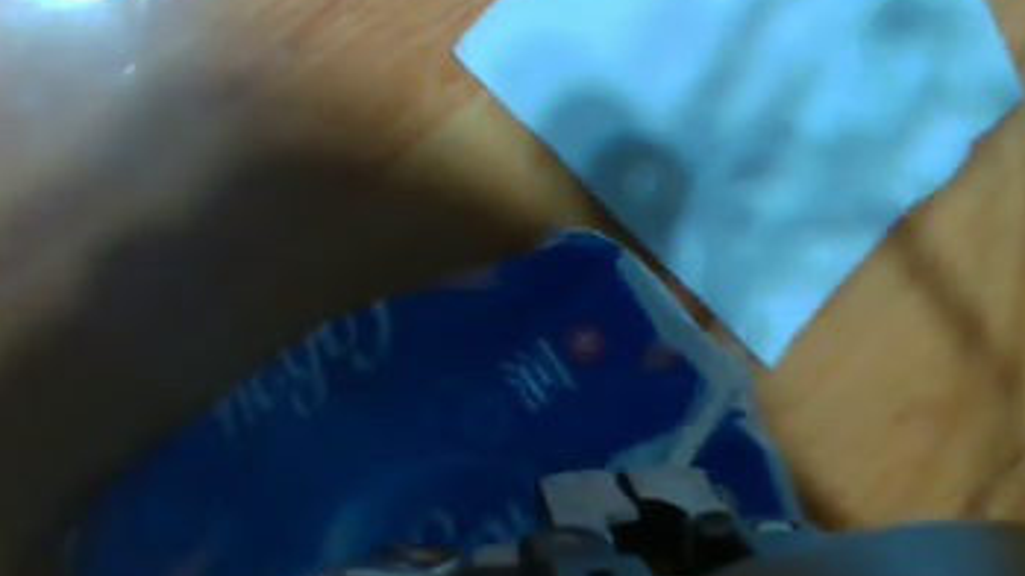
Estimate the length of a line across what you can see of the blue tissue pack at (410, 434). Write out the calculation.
Actual span: about 14.1 cm
Opposite edges: (95, 504), (735, 363)
Span in pixels = sqrt((735 - 95)^2 + (504 - 363)^2) = 655 px
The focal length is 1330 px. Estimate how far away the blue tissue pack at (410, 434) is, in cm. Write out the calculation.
Depth = focal length * actual span / span in pixels = 1330 * 14.1 / 655 = 28.6 cm
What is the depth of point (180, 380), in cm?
30.3
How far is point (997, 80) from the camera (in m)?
0.34
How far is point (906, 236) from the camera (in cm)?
34.5
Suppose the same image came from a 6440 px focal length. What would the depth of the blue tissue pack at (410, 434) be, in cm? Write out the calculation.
Depth = focal length * actual span / span in pixels = 6440 * 14.1 / 655 = 138.6 cm
